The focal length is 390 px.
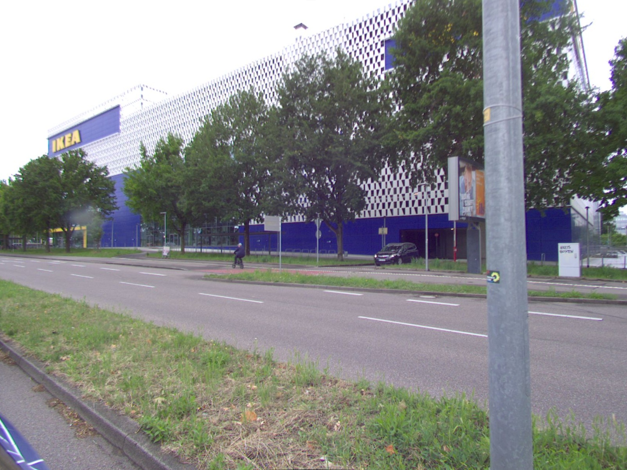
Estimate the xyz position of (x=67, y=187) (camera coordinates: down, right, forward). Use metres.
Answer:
(-7.29, -38.76, 61.54)

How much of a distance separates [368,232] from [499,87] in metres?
43.7

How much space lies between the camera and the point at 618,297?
1090 cm

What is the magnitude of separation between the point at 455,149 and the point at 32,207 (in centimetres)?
5525

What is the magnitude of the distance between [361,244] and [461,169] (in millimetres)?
28436

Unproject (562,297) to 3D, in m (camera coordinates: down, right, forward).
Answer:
(1.75, 7.23, 11.35)

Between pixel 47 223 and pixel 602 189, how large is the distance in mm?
72725

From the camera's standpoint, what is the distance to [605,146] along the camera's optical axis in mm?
20108

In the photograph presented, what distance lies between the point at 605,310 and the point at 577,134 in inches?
525

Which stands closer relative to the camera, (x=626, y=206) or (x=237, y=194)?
(x=626, y=206)

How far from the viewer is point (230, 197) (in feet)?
122

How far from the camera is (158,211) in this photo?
143ft

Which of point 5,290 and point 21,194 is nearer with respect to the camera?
point 5,290

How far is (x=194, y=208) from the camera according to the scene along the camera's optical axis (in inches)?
1490

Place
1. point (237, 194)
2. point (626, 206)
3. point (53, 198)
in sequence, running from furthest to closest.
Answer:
1. point (53, 198)
2. point (237, 194)
3. point (626, 206)

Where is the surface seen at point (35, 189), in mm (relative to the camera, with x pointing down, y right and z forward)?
(-5895, -37374, 52582)

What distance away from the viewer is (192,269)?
2655 centimetres

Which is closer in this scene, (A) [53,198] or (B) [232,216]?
(B) [232,216]

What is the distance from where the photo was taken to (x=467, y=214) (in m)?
18.1

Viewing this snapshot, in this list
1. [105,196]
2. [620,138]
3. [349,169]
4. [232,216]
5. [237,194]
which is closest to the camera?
[620,138]

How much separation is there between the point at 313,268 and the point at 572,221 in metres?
23.5

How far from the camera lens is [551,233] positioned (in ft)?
112

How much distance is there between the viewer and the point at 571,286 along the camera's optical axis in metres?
14.1
